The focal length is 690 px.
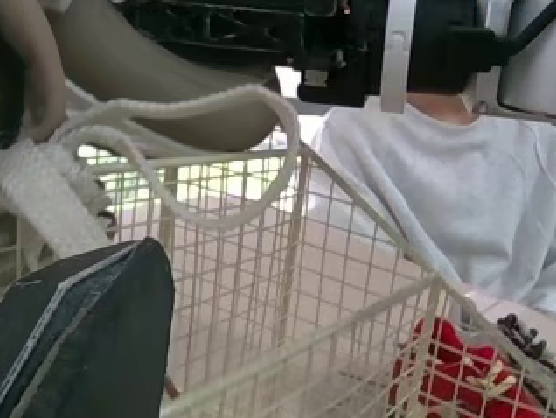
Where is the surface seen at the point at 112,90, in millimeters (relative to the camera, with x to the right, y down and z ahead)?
(-46, -34, 202)

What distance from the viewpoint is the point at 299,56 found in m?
0.25

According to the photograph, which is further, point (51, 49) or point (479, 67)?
point (479, 67)

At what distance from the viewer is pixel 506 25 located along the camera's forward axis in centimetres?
24.5

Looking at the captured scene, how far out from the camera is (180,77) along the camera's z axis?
21.6 centimetres

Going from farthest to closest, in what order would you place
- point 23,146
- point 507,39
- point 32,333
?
point 507,39
point 23,146
point 32,333

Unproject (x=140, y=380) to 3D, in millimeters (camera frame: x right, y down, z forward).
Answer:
(-16, 20, 83)

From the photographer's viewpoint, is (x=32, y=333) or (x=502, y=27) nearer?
(x=32, y=333)

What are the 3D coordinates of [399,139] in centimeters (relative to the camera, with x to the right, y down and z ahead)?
(16.1, -9.2, 90.6)

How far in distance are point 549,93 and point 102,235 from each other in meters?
0.17

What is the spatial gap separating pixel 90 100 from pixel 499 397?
0.928ft

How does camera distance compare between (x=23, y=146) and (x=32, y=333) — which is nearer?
(x=32, y=333)

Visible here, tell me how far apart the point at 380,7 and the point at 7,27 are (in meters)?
0.13

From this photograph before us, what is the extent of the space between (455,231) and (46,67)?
2.580 ft

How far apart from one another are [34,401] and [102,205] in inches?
4.52

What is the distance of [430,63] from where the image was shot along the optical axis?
0.814ft

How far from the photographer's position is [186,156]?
208mm

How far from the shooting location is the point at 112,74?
0.652 feet

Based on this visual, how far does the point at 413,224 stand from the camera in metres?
0.88

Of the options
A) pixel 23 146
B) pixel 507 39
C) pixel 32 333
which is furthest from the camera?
pixel 507 39

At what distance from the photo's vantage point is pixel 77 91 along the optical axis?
19.4 cm

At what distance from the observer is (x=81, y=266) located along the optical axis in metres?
0.08

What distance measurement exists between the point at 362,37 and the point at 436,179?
2.232 feet
